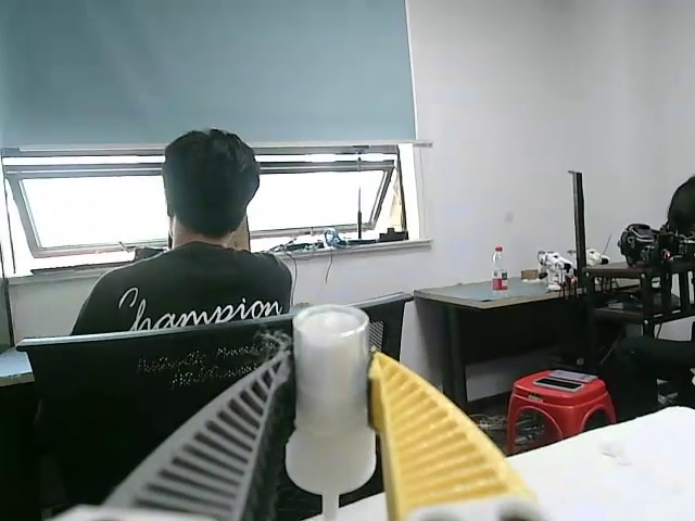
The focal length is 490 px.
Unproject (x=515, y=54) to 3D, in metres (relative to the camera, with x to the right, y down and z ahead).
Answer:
(0.862, -0.966, 2.391)

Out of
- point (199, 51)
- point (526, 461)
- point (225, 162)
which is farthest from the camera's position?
point (199, 51)

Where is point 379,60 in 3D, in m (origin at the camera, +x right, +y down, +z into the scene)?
(0.186, -0.839, 2.130)

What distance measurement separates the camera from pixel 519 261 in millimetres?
2441

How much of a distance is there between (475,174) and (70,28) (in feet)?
5.72

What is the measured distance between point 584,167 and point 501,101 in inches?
23.20

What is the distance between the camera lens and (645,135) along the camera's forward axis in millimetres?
2557

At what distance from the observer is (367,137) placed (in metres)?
2.13

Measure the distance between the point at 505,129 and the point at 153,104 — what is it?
1.59 metres

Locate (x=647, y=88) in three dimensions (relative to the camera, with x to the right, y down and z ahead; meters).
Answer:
(1.589, -0.852, 2.525)

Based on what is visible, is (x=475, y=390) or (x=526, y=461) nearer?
(x=526, y=461)

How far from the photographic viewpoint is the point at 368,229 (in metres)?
2.30

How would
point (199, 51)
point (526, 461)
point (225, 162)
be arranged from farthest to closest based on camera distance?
1. point (199, 51)
2. point (225, 162)
3. point (526, 461)

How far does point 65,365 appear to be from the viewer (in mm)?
542

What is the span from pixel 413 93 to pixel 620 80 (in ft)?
3.96

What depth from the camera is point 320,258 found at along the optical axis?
2116mm

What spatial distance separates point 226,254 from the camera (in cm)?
83.9

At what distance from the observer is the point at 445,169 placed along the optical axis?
228.6 centimetres

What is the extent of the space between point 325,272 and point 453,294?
1.794ft

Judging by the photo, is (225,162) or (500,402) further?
(500,402)

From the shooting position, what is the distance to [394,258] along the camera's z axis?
2222mm

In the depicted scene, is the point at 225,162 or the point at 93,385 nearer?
the point at 93,385

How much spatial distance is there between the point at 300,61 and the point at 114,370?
172.1 centimetres
